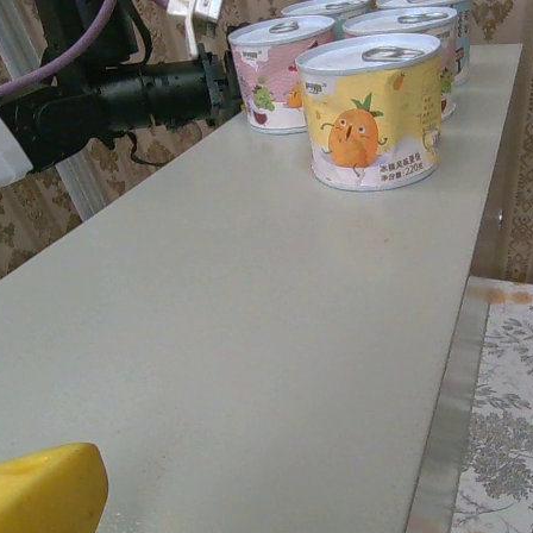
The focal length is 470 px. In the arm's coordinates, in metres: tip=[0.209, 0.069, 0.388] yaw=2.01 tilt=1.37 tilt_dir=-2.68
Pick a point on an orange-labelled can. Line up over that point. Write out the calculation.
Orange-labelled can: at (369, 113)
Where the gripper would land: (349, 528)
Gap right in the image ≈ 0.021 m
Gap up in the image ≈ 0.174 m
Image right, in the arm's axes = (cos(yaw), sin(yaw)) = (cos(2.01), sin(2.01)) = (-0.425, 0.905)
Image up, in the arm's axes = (-sin(yaw), cos(yaw)) = (-0.905, -0.425)
Move = gap right · image right + gap up · image up = 0.021 · (-0.425, 0.905) + 0.174 · (-0.905, -0.425) = (-0.166, -0.055) m
Goal = tip + move = (0.209, 0.069) + (-0.166, -0.055) = (0.043, 0.014) m
Length of the move = √((-0.166)² + (-0.055)²) = 0.175 m
Already lined up (within 0.02 m)? 0.175 ≥ 0.02, so no
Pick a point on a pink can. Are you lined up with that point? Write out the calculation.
Pink can: at (274, 71)
Where the gripper would land: (349, 528)
Gap right in the image ≈ -0.035 m
Gap up in the image ≈ 0.277 m
Image right, in the arm's axes = (cos(yaw), sin(yaw)) = (cos(2.01), sin(2.01)) = (-0.425, 0.905)
Image up, in the arm's axes = (-sin(yaw), cos(yaw)) = (-0.905, -0.425)
Move = gap right · image right + gap up · image up = -0.035 · (-0.425, 0.905) + 0.277 · (-0.905, -0.425) = (-0.236, -0.149) m
Goal = tip + move = (0.209, 0.069) + (-0.236, -0.149) = (-0.027, -0.080) m
Length of the move = √((-0.236)² + (-0.149)²) = 0.279 m
Lined up (within 0.02 m)? 0.279 ≥ 0.02, so no
